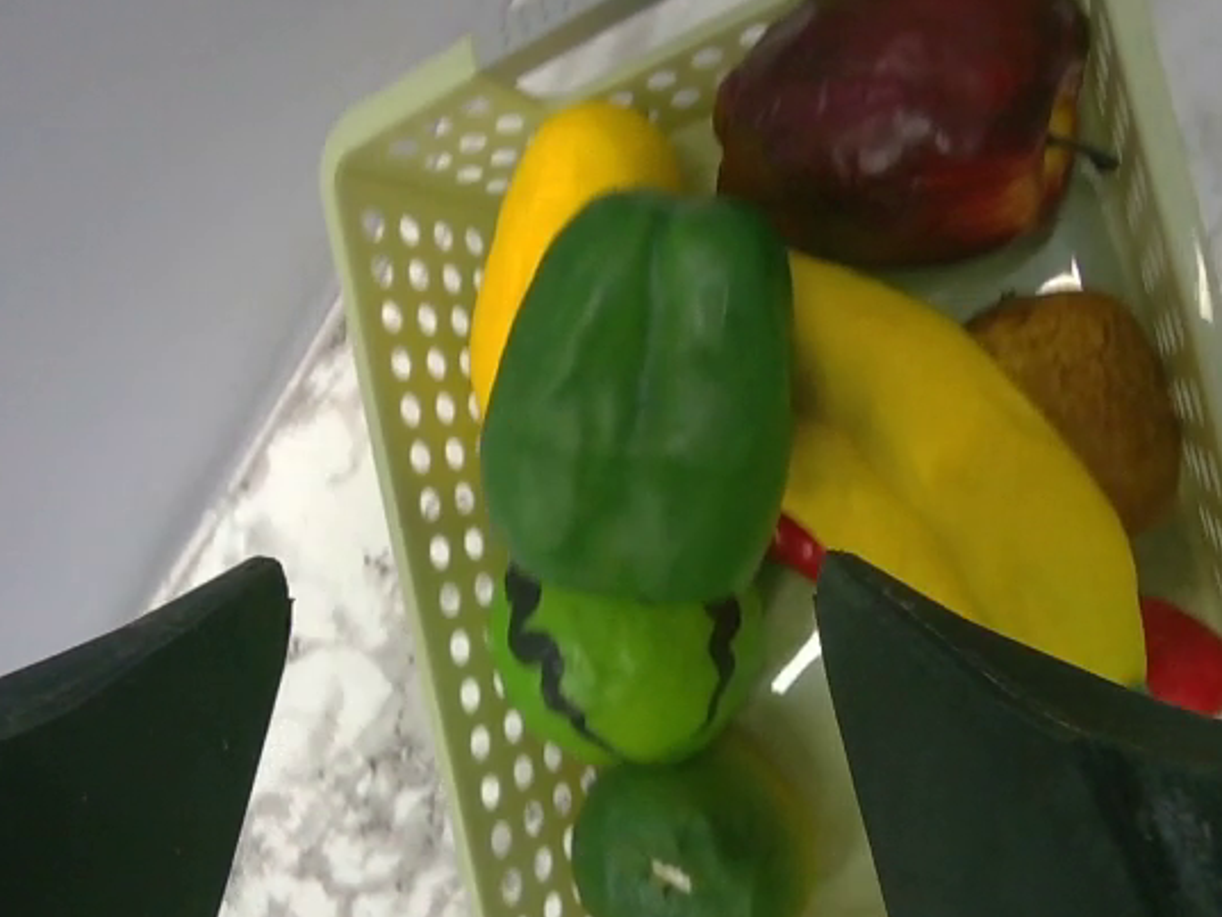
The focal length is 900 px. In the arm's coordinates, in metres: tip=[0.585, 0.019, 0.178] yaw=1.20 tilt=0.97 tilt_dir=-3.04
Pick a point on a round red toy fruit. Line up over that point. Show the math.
Round red toy fruit: pixel (1195, 670)
Spot straight below the gripper: (683, 542)
Gap right in the picture ≈ 0.092 m
Gap up in the picture ≈ -0.030 m
Picture right, in the arm's axes = (cos(yaw), sin(yaw)) = (cos(1.20), sin(1.20)) = (0.362, 0.932)
Picture up, in the arm's axes = (-sin(yaw), cos(yaw)) = (-0.932, 0.362)
Move = gap right * picture right + gap up * picture up = 0.092 * (0.362, 0.932) + (-0.030) * (-0.932, 0.362) = (0.061, 0.075) m
New position = tip + move = (0.585, 0.019) + (0.061, 0.075) = (0.646, 0.094) m
Distance to move = sqrt(0.061^2 + 0.075^2) = 0.097 m
Already lined up (within 0.02 m)? 0.097 >= 0.02, so no
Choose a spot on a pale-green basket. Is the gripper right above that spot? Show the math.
Pale-green basket: pixel (422, 158)
Spot straight below the gripper: (683, 542)
Gap right in the picture ≈ -0.108 m
Gap up in the picture ≈ 0.107 m
Picture right, in the arm's axes = (cos(yaw), sin(yaw)) = (cos(1.20), sin(1.20)) = (0.362, 0.932)
Picture up, in the arm's axes = (-sin(yaw), cos(yaw)) = (-0.932, 0.362)
Move = gap right * picture right + gap up * picture up = -0.108 * (0.362, 0.932) + 0.107 * (-0.932, 0.362) = (-0.139, -0.062) m
New position = tip + move = (0.585, 0.019) + (-0.139, -0.062) = (0.446, -0.043) m
Distance to move = sqrt((-0.139)^2 + (-0.062)^2) = 0.152 m
Lined up (within 0.02 m)? 0.152 >= 0.02, so no
